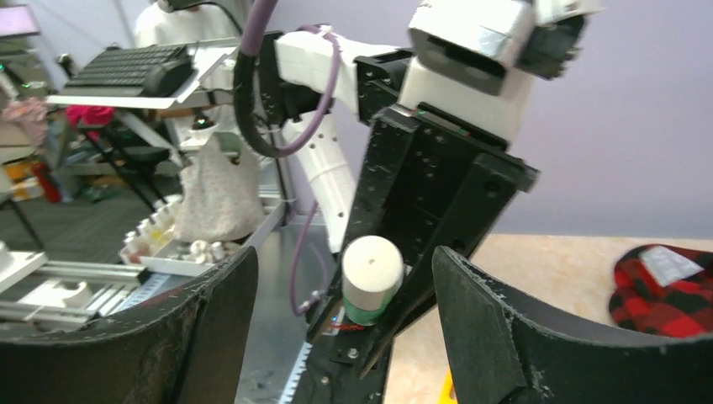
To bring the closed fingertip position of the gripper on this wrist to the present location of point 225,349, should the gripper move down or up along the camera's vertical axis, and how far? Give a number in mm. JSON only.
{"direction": "down", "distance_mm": 23}

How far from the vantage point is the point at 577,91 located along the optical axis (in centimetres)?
63.7

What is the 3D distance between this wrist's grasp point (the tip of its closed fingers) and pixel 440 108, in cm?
8.7

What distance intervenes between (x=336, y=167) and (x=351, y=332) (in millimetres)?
248

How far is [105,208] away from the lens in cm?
294.7

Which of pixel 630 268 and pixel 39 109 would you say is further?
pixel 39 109

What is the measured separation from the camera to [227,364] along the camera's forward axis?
4.29 inches

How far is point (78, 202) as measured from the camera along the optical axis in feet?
10.203

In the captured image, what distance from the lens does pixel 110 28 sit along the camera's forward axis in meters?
2.850

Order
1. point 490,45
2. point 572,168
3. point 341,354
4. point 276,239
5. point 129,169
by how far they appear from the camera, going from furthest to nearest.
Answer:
1. point 129,169
2. point 276,239
3. point 572,168
4. point 341,354
5. point 490,45

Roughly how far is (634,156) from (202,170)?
0.824 metres

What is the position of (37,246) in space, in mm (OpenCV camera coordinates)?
(-2188, 285, 2461)

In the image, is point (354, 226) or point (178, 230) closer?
point (354, 226)

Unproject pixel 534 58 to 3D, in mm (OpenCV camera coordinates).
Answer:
(66, -54, 134)

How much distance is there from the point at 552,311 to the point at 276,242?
754mm

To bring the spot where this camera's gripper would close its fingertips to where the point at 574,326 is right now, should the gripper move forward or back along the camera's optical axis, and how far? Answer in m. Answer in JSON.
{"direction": "back", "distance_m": 0.076}

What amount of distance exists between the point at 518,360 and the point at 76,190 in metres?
4.033

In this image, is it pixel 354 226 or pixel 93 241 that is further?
pixel 93 241

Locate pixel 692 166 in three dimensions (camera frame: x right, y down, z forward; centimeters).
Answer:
(60.8, -6.9, 65.1)

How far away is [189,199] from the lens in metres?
0.712

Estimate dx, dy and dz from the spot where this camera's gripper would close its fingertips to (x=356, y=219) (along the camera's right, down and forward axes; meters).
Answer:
(0.004, -0.013, 0.039)

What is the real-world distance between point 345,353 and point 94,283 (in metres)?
0.561

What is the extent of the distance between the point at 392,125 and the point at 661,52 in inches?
26.03

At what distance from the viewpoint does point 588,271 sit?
61.4cm

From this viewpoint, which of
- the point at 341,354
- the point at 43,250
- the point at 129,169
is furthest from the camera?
the point at 43,250

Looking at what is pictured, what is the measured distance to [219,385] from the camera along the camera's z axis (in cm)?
10.3

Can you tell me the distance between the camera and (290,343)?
553 millimetres
